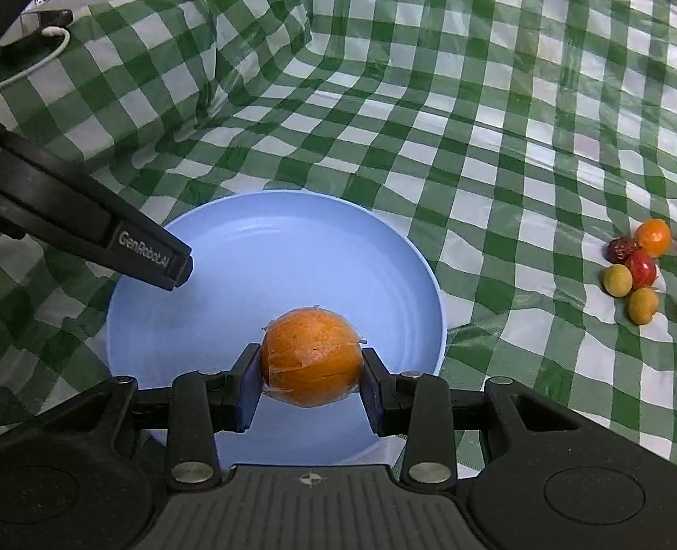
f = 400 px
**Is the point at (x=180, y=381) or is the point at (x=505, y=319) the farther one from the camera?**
point at (x=505, y=319)

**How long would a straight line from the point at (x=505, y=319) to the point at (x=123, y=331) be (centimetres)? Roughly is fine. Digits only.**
24

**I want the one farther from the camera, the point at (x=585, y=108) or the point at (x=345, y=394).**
point at (x=585, y=108)

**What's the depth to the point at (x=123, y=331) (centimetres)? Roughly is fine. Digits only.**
21

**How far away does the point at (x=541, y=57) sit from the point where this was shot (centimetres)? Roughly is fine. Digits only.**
39

